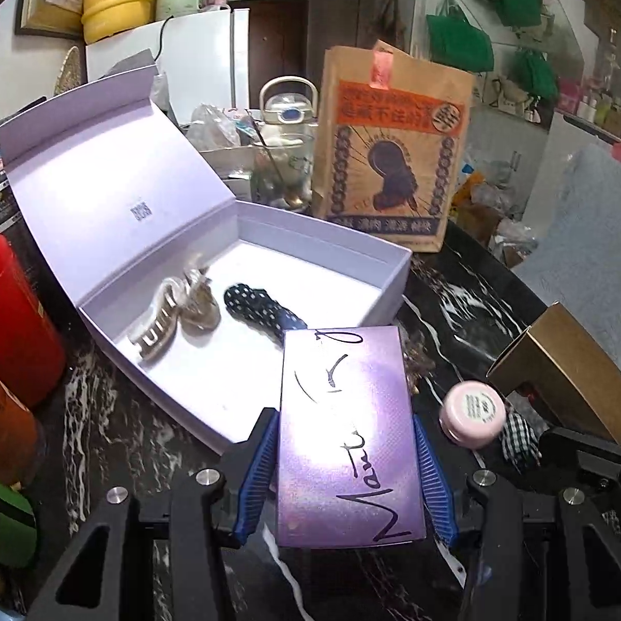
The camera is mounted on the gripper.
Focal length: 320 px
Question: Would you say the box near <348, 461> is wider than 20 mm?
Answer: yes

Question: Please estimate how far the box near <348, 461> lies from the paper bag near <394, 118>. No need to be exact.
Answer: I'd say 306 mm.

